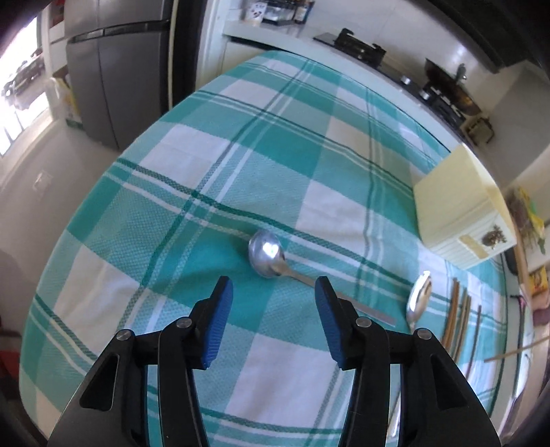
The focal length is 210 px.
From the camera, how far is the spot at pixel (245, 75)? Answer: 12.3 inches
distance camera the spot at pixel (403, 90) Answer: 17.7 inches
Let me know the depth of the spot at pixel (351, 255). Answer: 7.8 inches
From this vantage point, how far off is the spot at pixel (283, 91)? Answer: 12.3 inches
Need the farther of the spot at pixel (298, 133) and the spot at pixel (195, 175) from the camera. Answer: The spot at pixel (298, 133)
What distance separates the spot at pixel (373, 84) from the camera? Answer: 17.1 inches
Work out how far the spot at pixel (351, 255) is from the spot at pixel (195, 175). Answer: 6.7 inches
Any idea how far the spot at pixel (373, 84) is from the spot at pixel (245, 75)? Answer: 14.3 inches
